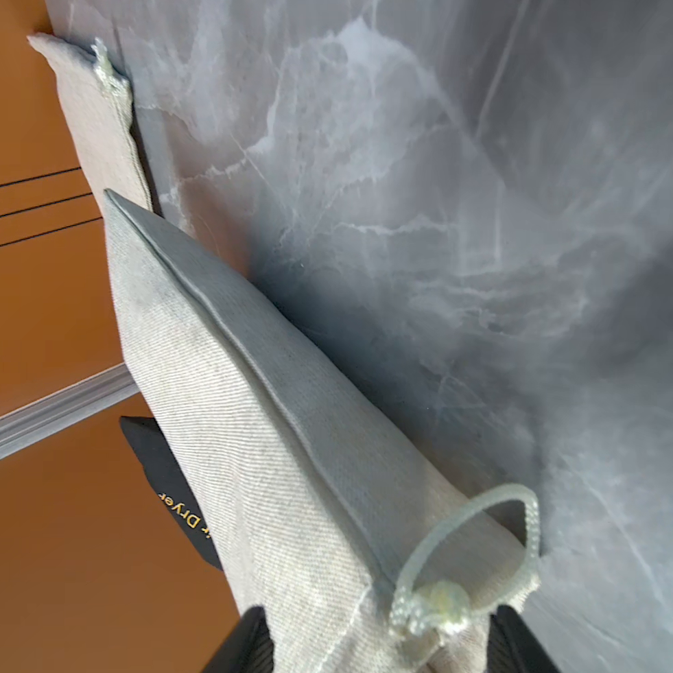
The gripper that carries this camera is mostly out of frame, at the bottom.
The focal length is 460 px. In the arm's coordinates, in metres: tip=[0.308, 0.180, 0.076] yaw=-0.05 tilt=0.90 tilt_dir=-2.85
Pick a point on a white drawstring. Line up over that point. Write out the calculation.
White drawstring: at (437, 606)
Where the gripper would land: (565, 459)
Offset right in the picture ~ 0.000 m
Offset up in the picture ~ -0.017 m
Picture right, in the arm's axes = (cos(yaw), sin(yaw)) = (cos(-0.05), sin(-0.05)) = (0.999, -0.050)
Picture up, in the arm's axes = (-sin(yaw), cos(yaw)) = (0.050, 0.999)
Move = offset right * picture right + offset up * picture up = 0.000 * (0.999, -0.050) + (-0.017) * (0.050, 0.999) = (-0.001, -0.017) m
New position = tip + move = (0.308, 0.180) + (-0.001, -0.017) = (0.307, 0.163) m
Distance to move = sqrt((-0.001)**2 + (-0.017)**2) = 0.017 m
Lined up to begin with (within 0.02 m)? 0.017 < 0.02, so yes
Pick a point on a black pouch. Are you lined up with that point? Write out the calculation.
Black pouch: at (140, 428)
Where the gripper would land: (565, 459)
Offset right in the picture ~ -0.342 m
Offset up in the picture ~ -0.233 m (measured parallel to the ground, though from here the point appears above the landing spot)
Picture right, in the arm's axes = (cos(yaw), sin(yaw)) = (cos(-0.05), sin(-0.05)) = (0.999, -0.050)
Picture up, in the arm's axes = (-sin(yaw), cos(yaw)) = (0.050, 0.999)
Move = offset right * picture right + offset up * picture up = -0.342 * (0.999, -0.050) + (-0.233) * (0.050, 0.999) = (-0.353, -0.216) m
New position = tip + move = (0.308, 0.180) + (-0.353, -0.216) = (-0.045, -0.036) m
Distance to move = sqrt((-0.353)**2 + (-0.216)**2) = 0.414 m
Lined up (within 0.02 m)? 0.414 >= 0.02, so no
